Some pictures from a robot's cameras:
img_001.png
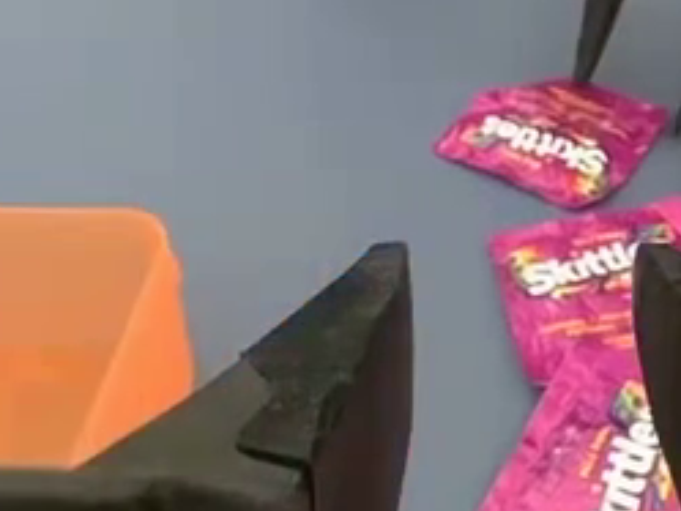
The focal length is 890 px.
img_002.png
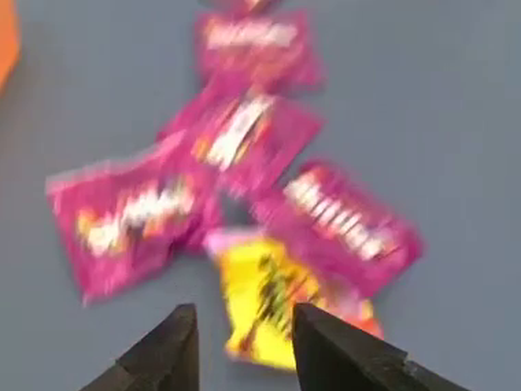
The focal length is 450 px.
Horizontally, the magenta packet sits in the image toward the right.
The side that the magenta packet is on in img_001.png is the right.
